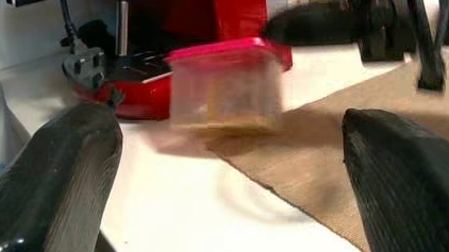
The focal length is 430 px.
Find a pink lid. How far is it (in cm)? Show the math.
Location: (220, 48)
Edge pixels: (174, 50), (277, 49)
Size in pixels = √((277 - 174)² + (50 - 49)²) = 103 px
Actual size ≈ 9.2 cm
Depth = focal length · actual size / size in pixels = 430 · 9.2 / 103 = 38.4 cm
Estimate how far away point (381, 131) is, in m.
0.086
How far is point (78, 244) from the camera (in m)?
0.073
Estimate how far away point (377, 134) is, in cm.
8.7
